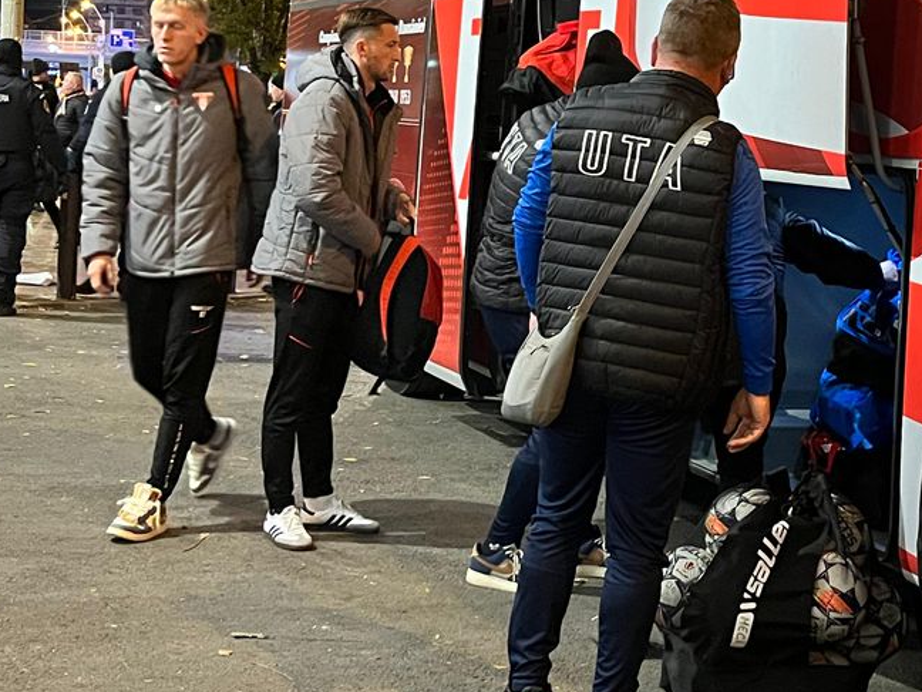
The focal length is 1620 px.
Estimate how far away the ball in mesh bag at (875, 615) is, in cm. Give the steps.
Opposite edges: (888, 575), (876, 665)
True span ≈ 24.1 cm
Span in the image = √((888 - 876)² + (665 - 575)²) = 91 px
Depth = focal length × true span / span in the image = 1620 × 24.1 / 91 = 429.0 cm
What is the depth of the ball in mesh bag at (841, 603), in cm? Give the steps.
Opposite edges: (832, 551), (825, 642)
True span ≈ 24.3 cm
Span in the image = √((832 - 825)² + (642 - 551)²) = 91 px
Depth = focal length × true span / span in the image = 1620 × 24.3 / 91 = 432.6 cm
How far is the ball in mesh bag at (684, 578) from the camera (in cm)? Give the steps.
Opposite edges: (710, 550), (656, 625)
True span ≈ 25.1 cm
Span in the image = √((710 - 656)² + (625 - 550)²) = 92 px
Depth = focal length × true span / span in the image = 1620 × 25.1 / 92 = 442.0 cm
